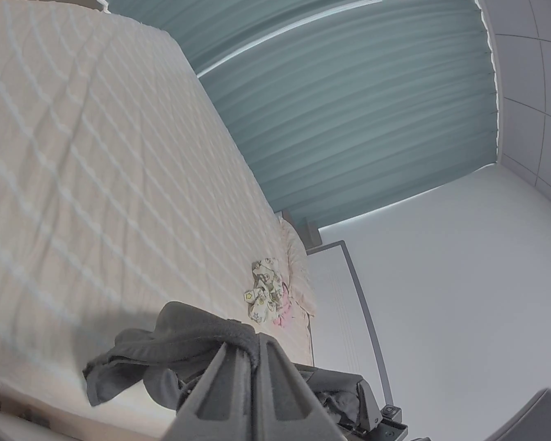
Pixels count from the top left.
does the camera sit more than 0.69 m from the surface at (390, 292)
(Y/N)

Y

How much farther than the surface at (415, 298) is the surface at (311, 192) from the camera in m? A rough figure will do. Just the number.

0.7

depth of the surface at (370, 158)
Give it in m. A rough figure will do. Just the number.

1.8

